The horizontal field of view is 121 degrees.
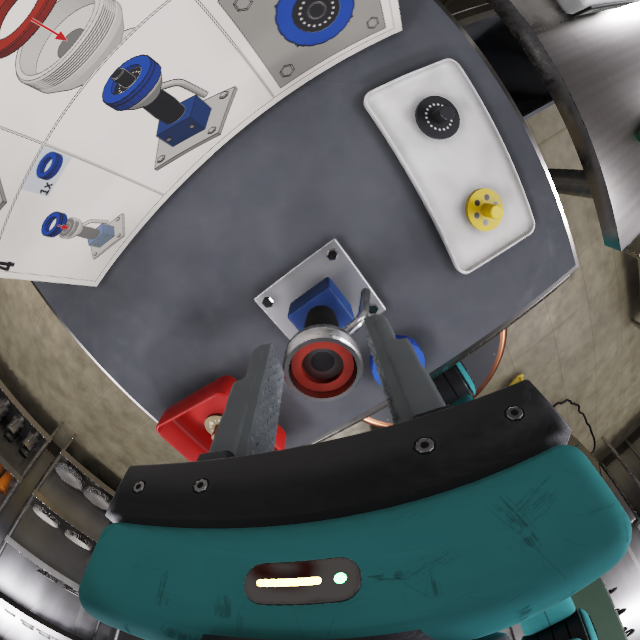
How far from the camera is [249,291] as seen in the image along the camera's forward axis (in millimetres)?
296

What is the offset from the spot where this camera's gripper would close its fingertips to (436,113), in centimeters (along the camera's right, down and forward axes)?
(9.9, -19.2, 5.3)

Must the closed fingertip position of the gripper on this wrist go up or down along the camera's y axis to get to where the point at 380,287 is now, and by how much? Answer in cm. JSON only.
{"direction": "up", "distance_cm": 4.6}

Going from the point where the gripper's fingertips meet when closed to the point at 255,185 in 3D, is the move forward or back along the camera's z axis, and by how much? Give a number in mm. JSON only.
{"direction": "forward", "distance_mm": 101}

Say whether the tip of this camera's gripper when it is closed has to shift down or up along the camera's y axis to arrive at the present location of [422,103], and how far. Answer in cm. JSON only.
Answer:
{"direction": "up", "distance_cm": 20.7}

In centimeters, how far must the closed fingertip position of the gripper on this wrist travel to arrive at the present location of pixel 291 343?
4.3

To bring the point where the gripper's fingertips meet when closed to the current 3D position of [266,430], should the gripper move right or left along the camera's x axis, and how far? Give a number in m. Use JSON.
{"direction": "left", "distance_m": 0.021}

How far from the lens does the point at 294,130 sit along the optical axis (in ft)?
0.763

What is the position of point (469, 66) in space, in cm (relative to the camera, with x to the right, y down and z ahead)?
(14.8, -25.0, 19.8)

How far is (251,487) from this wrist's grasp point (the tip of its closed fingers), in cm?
10.0

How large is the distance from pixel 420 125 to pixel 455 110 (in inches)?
1.62

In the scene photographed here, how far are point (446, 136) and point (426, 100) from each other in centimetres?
3.8

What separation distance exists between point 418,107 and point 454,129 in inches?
1.54

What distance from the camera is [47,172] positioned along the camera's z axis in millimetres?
136

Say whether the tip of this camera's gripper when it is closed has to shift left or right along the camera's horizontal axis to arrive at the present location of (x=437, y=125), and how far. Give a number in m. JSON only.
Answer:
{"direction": "right", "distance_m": 0.105}

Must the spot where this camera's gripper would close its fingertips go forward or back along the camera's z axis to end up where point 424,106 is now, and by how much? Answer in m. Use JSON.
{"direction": "forward", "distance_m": 0.060}

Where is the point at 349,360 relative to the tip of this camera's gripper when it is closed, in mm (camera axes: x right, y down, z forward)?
(18, 13, 42)

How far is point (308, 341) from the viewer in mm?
182

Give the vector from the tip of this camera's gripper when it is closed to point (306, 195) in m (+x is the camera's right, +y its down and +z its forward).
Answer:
(-0.013, -0.126, 0.106)

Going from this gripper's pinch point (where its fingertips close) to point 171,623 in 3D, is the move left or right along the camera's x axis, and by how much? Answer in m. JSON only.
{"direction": "left", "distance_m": 0.026}
